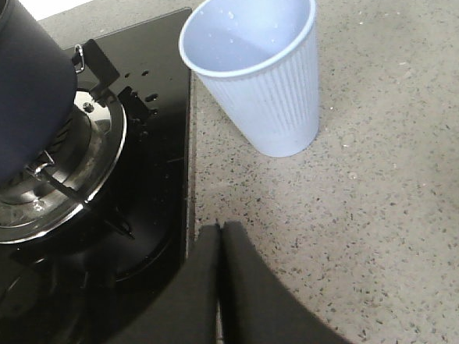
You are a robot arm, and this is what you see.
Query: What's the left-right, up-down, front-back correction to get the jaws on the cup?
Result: Right: 1.8 cm, up: 4.6 cm and forward: 18.7 cm
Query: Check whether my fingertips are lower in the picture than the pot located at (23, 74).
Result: Yes
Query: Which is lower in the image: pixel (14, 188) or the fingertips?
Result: The fingertips
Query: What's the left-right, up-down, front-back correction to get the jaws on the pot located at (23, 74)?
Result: Left: 13.3 cm, up: 2.7 cm and forward: 16.3 cm
